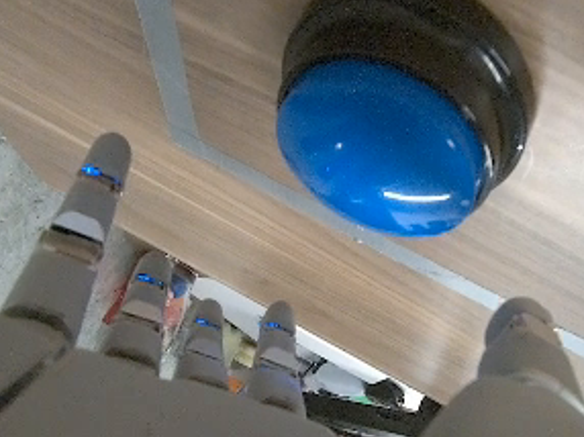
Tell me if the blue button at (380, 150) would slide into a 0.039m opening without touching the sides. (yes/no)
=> no
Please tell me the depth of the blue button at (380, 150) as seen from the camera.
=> 0.139m
